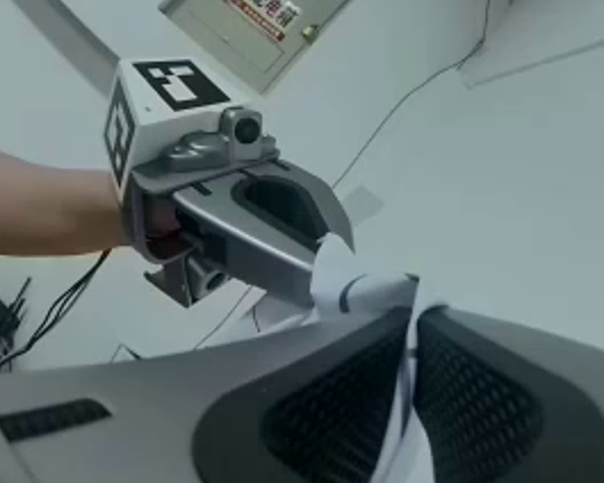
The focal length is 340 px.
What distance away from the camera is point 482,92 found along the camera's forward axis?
32.22 inches

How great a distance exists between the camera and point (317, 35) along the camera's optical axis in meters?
1.041

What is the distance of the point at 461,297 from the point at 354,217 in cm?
62.7

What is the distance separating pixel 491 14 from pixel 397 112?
596mm

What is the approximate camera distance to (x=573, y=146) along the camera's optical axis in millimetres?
414

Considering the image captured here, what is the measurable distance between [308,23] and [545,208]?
98.9 cm

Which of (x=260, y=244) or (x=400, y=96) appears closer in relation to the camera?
(x=260, y=244)

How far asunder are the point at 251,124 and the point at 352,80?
95.6 centimetres

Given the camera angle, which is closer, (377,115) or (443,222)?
(443,222)

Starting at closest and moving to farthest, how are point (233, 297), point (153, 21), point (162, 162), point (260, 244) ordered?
point (260, 244) → point (162, 162) → point (153, 21) → point (233, 297)

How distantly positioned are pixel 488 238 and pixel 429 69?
31.86 inches

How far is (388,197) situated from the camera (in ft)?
3.296

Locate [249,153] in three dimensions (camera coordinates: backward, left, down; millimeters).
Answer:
(-233, 36, -57)

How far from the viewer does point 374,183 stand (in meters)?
1.023

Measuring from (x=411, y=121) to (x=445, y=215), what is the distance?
0.471 metres

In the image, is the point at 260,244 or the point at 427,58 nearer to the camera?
the point at 260,244

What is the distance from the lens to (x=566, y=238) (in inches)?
14.49

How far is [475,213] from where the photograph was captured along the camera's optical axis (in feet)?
1.946

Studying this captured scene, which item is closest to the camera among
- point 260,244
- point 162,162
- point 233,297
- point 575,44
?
point 260,244

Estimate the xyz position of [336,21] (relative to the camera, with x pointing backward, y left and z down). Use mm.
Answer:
(-1007, -75, -725)

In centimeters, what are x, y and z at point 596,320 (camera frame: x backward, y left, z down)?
(-28.6, -29.6, 10.6)

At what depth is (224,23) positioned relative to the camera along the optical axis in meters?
1.031

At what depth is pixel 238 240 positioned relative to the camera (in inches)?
7.13
